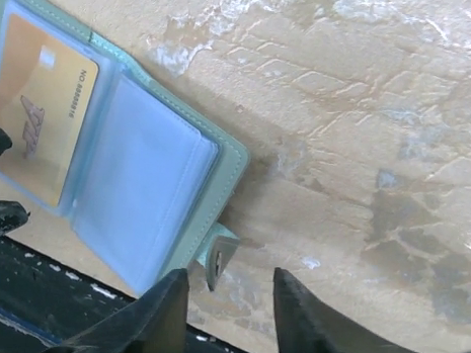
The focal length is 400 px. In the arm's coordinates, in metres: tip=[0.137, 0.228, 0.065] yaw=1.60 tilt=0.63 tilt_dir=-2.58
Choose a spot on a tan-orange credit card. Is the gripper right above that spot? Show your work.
Tan-orange credit card: pixel (47, 80)
Going straight down, the gripper lands at: (268, 231)
Offset right in the image ~ -0.110 m
Offset up in the image ~ 0.071 m
Image right, in the arm's axes = (cos(yaw), sin(yaw)) = (cos(1.60), sin(1.60)) = (-0.029, 1.000)
Image up, in the arm's axes = (-sin(yaw), cos(yaw)) = (-1.000, -0.029)
Move = offset right * image right + offset up * image up = -0.110 * (-0.029, 1.000) + 0.071 * (-1.000, -0.029) = (-0.068, -0.112) m
Goal = tip + move = (0.137, 0.228) + (-0.068, -0.112) = (0.069, 0.116) m
Length of the move = sqrt((-0.068)**2 + (-0.112)**2) = 0.131 m
Lined up (within 0.02 m)? 0.131 >= 0.02, so no
